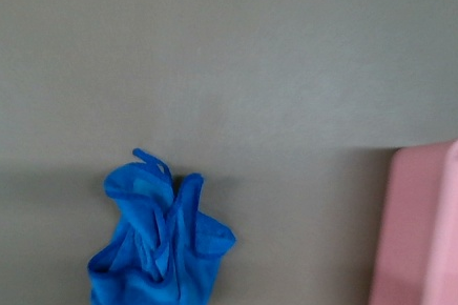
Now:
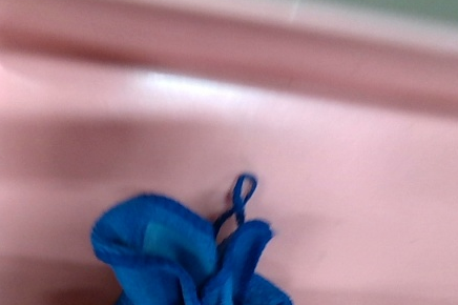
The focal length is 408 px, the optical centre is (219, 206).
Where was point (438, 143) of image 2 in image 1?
out of view
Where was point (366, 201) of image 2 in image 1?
out of view
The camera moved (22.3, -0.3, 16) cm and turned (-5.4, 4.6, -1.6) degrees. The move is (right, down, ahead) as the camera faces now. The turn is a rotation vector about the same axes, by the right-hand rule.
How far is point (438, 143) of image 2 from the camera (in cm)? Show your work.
Same point in image 1: out of view, so can't triangulate
Depth ≈ 20.5 cm
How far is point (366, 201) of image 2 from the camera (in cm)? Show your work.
Same point in image 1: out of view, so can't triangulate
Depth ≈ 21.0 cm
